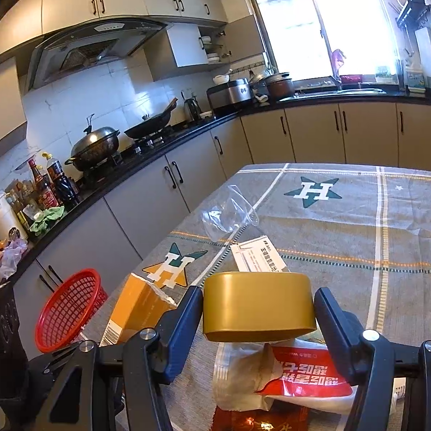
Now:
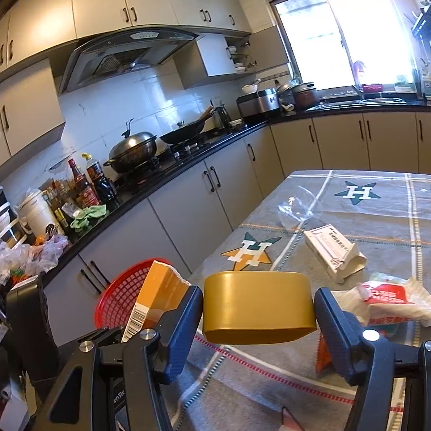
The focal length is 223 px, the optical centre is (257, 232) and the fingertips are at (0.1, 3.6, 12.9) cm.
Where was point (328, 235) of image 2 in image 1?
[260, 251]
